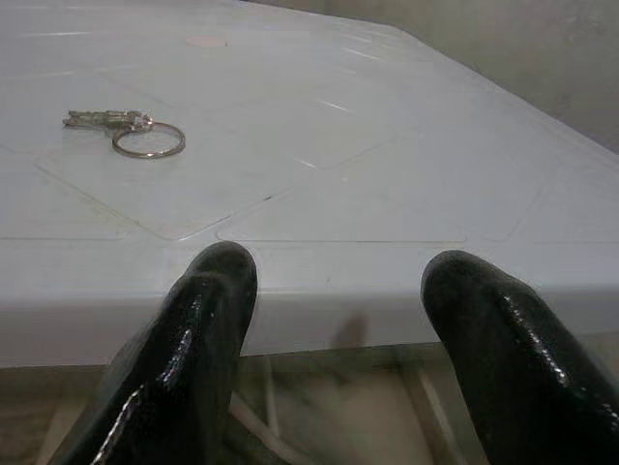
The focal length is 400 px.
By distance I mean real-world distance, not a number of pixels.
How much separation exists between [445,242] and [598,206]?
15.5cm

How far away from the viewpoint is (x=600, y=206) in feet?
0.913

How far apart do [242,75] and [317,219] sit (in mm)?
245

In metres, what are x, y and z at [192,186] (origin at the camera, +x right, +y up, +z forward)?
(-0.064, 0.025, 0.207)

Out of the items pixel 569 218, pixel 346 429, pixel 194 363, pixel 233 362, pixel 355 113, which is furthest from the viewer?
pixel 346 429

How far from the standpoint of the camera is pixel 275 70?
1.378 ft

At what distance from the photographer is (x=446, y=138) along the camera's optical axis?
34.0 cm

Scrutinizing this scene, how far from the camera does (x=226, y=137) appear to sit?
261mm

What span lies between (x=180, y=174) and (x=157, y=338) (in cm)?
16.6

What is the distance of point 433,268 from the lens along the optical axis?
0.329ft

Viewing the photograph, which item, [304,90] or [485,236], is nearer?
[485,236]

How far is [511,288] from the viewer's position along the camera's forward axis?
2.92 inches

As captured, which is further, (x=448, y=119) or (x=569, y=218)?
(x=448, y=119)

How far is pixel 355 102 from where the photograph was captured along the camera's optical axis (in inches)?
14.78

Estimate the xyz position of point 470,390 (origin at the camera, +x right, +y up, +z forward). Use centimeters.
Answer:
(3.3, -3.3, 8.1)

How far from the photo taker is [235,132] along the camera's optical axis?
0.270 m

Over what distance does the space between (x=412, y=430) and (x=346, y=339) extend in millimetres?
797

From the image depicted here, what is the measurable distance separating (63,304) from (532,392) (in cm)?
14.7

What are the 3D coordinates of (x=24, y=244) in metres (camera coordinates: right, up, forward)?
(-0.116, -0.004, 0.153)

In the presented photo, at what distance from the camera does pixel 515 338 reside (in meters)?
0.066

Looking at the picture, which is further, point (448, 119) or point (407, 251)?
point (448, 119)

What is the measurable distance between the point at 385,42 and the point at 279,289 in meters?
0.738

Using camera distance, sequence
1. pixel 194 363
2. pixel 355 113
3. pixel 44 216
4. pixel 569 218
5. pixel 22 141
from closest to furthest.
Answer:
pixel 194 363 < pixel 44 216 < pixel 22 141 < pixel 569 218 < pixel 355 113
